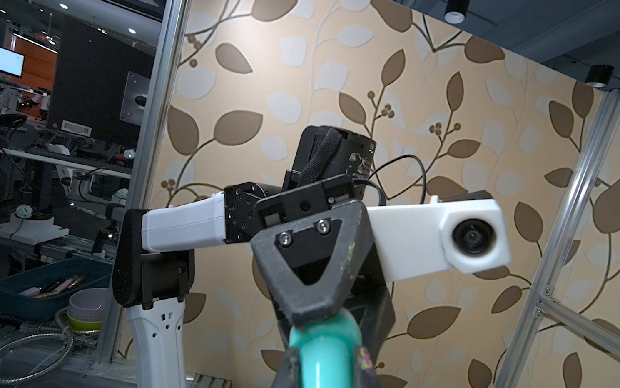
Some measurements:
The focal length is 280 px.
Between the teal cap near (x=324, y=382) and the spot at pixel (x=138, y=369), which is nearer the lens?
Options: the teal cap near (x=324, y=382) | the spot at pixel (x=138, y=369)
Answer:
the teal cap near (x=324, y=382)
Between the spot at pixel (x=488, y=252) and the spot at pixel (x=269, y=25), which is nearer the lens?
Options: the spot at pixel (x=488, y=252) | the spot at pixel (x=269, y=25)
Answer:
the spot at pixel (x=488, y=252)
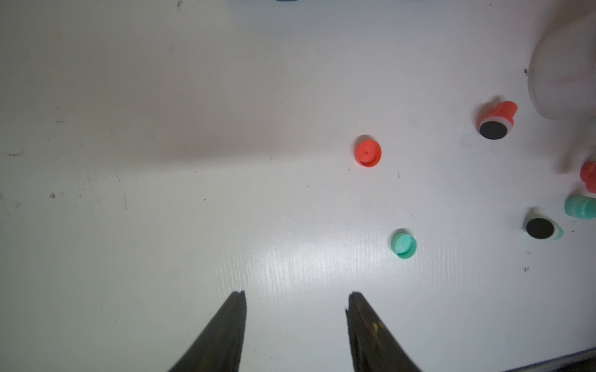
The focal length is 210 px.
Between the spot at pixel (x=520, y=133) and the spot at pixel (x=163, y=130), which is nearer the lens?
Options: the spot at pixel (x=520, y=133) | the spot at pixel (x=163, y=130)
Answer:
the spot at pixel (x=163, y=130)
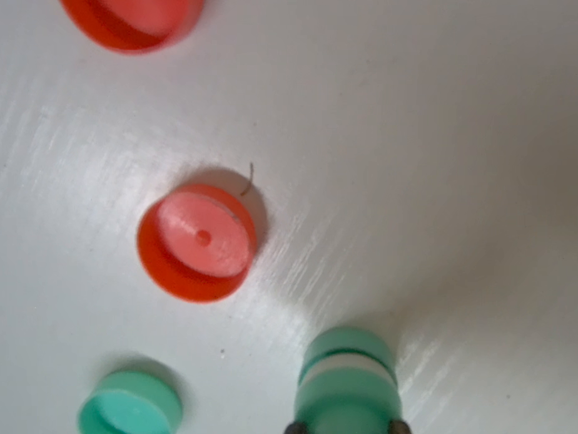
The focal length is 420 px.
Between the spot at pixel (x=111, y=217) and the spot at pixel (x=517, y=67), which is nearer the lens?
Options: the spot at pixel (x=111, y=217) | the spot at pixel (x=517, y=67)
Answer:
the spot at pixel (x=517, y=67)
